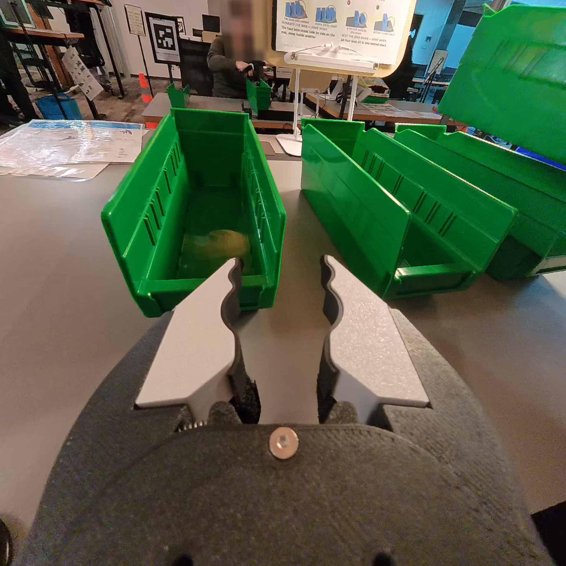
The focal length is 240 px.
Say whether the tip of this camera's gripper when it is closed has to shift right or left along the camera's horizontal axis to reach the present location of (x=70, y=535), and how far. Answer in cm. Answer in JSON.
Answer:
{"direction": "left", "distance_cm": 3.5}

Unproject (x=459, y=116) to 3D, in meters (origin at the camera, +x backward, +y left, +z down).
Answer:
(-0.311, -0.232, -0.218)

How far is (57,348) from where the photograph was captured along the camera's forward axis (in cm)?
18.1

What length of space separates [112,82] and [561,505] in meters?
7.210

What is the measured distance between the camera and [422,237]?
0.886ft

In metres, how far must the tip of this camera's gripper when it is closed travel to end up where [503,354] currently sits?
0.224

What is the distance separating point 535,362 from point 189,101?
2.240 meters

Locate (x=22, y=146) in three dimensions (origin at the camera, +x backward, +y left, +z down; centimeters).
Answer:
(-42.4, 46.6, -24.4)

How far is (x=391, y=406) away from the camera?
0.200ft

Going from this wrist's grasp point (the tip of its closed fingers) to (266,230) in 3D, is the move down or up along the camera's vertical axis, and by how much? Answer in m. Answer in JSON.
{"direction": "up", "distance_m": 0.027}

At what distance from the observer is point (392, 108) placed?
190.2 centimetres

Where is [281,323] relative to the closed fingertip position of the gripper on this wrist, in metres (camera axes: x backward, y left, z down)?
(-0.064, 0.001, 0.053)

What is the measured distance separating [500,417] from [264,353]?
0.182 m

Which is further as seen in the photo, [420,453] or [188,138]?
[188,138]

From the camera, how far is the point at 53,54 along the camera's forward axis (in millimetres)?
3775

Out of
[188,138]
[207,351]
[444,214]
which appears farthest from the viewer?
[188,138]

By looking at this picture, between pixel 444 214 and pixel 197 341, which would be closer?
pixel 197 341

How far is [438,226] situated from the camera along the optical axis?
0.253 metres

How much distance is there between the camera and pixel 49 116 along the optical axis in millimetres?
2835

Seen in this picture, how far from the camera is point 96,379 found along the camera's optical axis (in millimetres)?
168

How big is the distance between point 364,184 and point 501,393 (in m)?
0.206

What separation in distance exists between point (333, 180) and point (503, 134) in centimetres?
19.7

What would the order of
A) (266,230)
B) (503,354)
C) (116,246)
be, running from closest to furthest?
(116,246) → (266,230) → (503,354)

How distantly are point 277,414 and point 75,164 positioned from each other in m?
0.505

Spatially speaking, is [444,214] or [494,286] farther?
[494,286]

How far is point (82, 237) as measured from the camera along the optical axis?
27.3cm

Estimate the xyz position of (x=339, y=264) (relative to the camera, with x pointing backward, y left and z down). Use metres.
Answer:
(-0.121, -0.029, -0.009)
